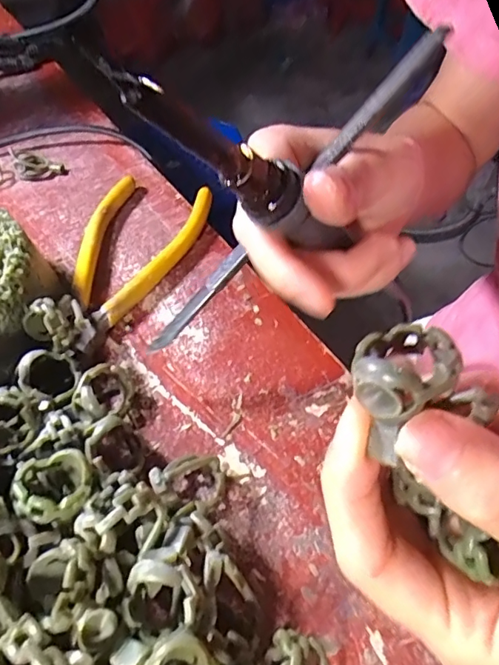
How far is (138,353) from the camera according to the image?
0.243 metres

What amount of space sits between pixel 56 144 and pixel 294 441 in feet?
0.882

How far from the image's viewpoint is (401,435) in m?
0.114

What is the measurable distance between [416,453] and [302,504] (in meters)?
0.094

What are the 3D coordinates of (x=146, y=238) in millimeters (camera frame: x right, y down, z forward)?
(-58, -54, 294)

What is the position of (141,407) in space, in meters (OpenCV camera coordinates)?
(-0.047, 0.033, 0.224)

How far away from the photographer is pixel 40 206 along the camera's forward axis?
1.031 feet

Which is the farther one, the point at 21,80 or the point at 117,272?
the point at 21,80

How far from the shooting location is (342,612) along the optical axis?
173 mm

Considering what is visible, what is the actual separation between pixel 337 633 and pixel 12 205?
0.285 metres

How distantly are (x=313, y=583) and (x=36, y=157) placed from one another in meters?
0.304

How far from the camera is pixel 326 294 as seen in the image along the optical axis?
180 millimetres

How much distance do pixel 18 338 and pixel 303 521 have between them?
14.3cm

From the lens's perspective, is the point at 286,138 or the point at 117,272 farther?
the point at 117,272

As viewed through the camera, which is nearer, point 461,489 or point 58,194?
point 461,489

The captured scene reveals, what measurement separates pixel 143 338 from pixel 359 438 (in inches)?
5.98

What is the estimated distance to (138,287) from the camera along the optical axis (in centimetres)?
25.7

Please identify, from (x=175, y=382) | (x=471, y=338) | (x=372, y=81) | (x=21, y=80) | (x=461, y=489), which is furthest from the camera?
(x=372, y=81)

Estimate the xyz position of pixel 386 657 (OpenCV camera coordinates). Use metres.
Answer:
(0.043, 0.103, 0.165)

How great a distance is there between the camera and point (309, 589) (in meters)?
0.178

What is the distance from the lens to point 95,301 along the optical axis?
26.3 cm

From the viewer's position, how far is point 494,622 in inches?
4.98

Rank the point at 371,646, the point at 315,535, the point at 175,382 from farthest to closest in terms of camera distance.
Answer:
the point at 175,382 > the point at 315,535 > the point at 371,646
